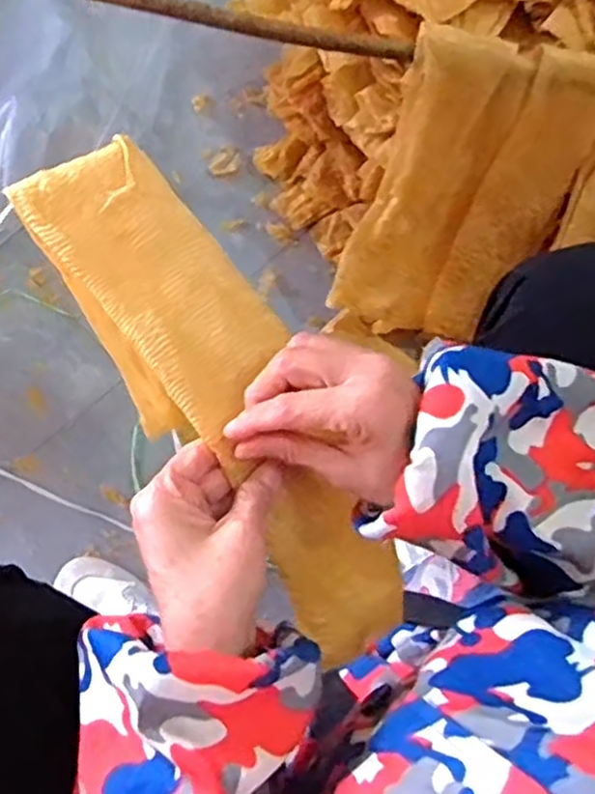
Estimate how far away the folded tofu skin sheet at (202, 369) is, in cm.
39.6
